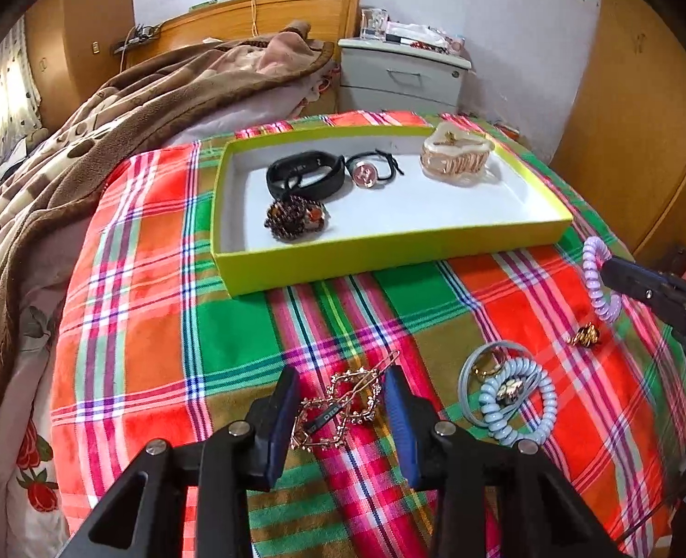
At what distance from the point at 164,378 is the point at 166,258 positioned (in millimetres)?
90

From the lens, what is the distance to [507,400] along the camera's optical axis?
0.388 ft

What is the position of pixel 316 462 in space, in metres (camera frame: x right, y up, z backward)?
(-0.012, -0.080, -0.106)

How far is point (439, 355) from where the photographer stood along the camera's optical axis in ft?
0.459

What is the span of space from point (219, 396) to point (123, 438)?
64 mm

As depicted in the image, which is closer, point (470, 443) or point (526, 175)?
point (470, 443)

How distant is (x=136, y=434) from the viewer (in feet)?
0.324

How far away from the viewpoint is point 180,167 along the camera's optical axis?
239 millimetres

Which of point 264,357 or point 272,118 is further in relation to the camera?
point 272,118

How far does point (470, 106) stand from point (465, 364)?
46.52 inches

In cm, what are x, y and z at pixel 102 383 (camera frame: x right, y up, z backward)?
(-13.9, -5.7, -11.2)

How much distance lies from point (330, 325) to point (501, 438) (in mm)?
106

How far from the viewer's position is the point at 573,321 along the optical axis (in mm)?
160

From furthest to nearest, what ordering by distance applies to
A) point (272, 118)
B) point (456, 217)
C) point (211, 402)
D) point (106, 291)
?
point (272, 118)
point (456, 217)
point (106, 291)
point (211, 402)

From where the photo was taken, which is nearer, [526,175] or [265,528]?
[265,528]

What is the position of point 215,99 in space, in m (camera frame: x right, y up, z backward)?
(-0.234, 0.339, -0.414)

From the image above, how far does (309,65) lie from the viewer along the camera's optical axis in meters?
0.588

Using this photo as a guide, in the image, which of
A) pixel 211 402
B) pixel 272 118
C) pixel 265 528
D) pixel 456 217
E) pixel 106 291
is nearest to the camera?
pixel 265 528

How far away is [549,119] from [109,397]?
161.6 cm

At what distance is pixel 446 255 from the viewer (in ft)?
0.582

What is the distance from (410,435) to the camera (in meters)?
0.071

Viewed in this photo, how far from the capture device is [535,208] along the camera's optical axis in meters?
0.228
